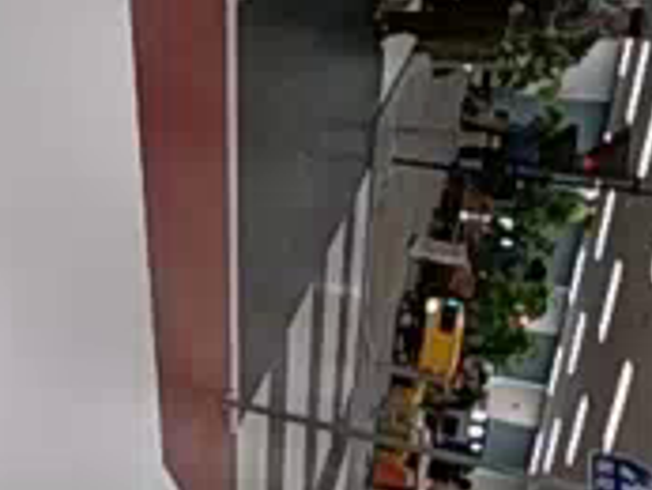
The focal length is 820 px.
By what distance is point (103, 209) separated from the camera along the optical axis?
50.5cm

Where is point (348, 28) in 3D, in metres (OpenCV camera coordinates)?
(0.121, -1.373, 5.294)

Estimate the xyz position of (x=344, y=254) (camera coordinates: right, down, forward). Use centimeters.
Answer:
(11.0, 6.9, 627.1)

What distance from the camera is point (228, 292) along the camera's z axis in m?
3.68

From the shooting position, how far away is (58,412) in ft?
1.60

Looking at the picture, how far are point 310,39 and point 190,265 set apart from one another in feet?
5.41

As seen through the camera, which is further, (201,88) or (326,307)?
(326,307)

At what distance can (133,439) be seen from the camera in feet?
2.04

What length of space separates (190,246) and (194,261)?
101 mm

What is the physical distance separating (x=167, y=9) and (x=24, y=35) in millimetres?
2380

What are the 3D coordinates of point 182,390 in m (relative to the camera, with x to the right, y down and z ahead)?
(-0.642, 0.650, 3.611)

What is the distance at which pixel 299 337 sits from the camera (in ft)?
17.02

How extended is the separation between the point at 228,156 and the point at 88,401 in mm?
2941

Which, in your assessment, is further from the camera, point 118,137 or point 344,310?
point 344,310

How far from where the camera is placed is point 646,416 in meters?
8.57

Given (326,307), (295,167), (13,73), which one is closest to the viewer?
(13,73)

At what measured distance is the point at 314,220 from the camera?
5173mm

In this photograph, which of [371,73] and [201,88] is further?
[371,73]

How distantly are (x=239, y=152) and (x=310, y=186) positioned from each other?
139.6 cm

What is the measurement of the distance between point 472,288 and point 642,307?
1.79 metres

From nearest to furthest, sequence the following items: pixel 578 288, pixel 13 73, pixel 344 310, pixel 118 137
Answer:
1. pixel 13 73
2. pixel 118 137
3. pixel 344 310
4. pixel 578 288

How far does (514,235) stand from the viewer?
11.52 m

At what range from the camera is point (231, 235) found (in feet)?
11.87
